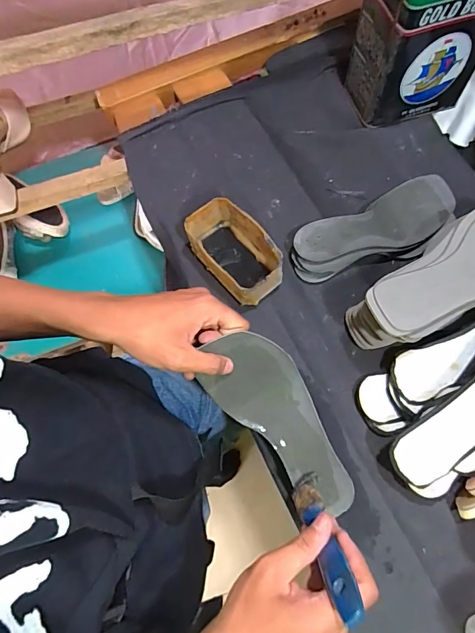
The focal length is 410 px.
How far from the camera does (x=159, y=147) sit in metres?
0.631

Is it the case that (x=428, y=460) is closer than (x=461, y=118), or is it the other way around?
(x=428, y=460)

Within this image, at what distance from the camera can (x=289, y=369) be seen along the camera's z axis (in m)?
0.421

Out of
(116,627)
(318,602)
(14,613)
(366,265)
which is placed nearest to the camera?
(14,613)

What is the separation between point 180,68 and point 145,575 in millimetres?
685

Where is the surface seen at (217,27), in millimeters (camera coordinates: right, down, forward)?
(-44, -661, 900)

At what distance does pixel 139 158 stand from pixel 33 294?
0.351 meters

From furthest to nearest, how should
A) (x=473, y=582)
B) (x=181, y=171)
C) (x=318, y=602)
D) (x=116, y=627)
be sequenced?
(x=181, y=171), (x=473, y=582), (x=116, y=627), (x=318, y=602)

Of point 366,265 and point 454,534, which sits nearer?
point 454,534

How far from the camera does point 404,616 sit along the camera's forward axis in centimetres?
41.2

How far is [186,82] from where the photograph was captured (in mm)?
646

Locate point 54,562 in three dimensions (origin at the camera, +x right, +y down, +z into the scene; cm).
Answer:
(-11.9, 16.2, 29.0)

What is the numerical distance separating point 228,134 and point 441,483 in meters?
0.554

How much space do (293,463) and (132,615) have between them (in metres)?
0.194

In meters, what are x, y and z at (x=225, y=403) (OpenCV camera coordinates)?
(-0.011, 0.089, 0.426)

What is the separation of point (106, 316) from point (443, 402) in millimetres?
345

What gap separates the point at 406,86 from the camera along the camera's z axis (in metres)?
0.521

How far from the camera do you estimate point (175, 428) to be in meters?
0.542

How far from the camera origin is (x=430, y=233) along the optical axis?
52.7cm

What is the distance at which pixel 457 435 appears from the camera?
0.415m

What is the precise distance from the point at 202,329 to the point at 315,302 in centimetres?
19.6

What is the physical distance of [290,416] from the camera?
0.430 m

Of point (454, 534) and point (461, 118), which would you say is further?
point (461, 118)
